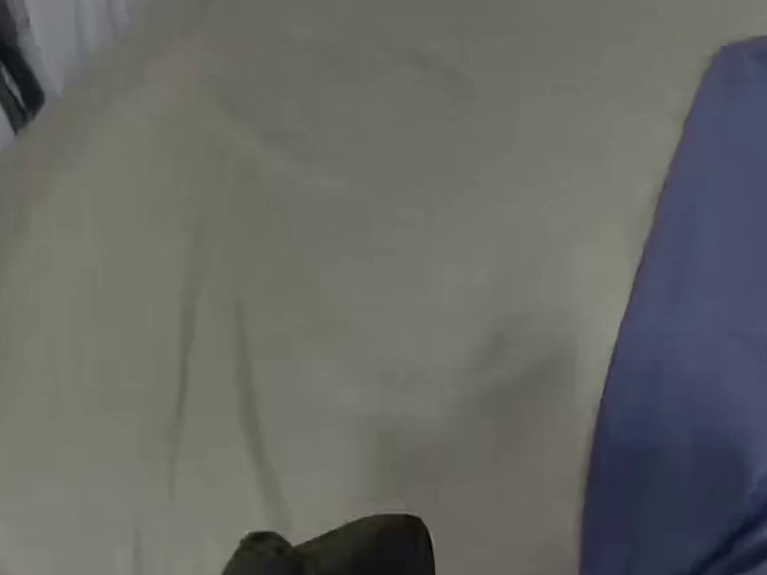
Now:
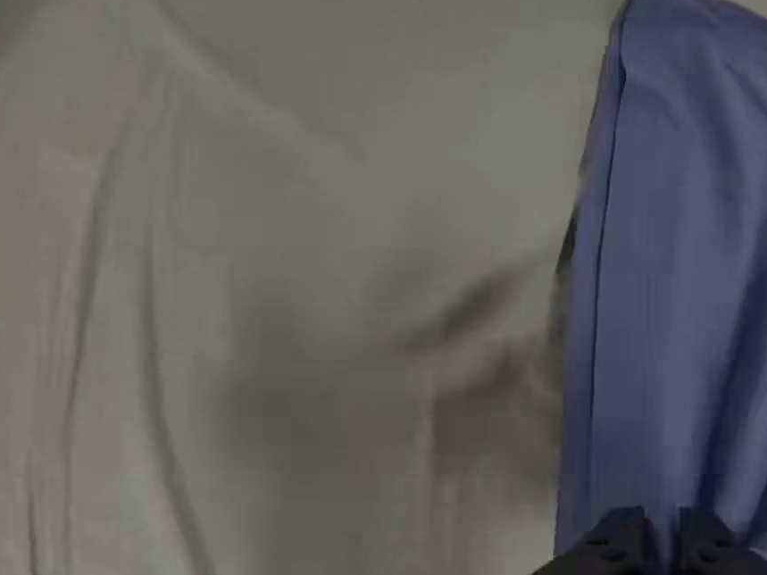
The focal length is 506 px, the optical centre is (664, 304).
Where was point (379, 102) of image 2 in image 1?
[429, 184]
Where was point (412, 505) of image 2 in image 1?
[485, 499]
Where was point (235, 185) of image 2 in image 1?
[318, 265]
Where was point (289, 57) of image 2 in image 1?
[347, 157]
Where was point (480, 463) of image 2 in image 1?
[540, 460]
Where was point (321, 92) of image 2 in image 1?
[379, 182]
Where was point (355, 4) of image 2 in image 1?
[396, 105]
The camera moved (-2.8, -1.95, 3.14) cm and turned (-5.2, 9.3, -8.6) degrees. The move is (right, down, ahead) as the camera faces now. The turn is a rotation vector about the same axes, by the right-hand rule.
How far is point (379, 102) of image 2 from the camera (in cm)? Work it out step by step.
Match in image 1: (429, 184)
Lens distortion: too large to triangulate
Depth by eye ≈ 21.7 cm
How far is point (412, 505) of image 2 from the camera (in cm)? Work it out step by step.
Match in image 1: (485, 499)
Lens distortion: too large to triangulate
Depth by eye ≈ 15.1 cm
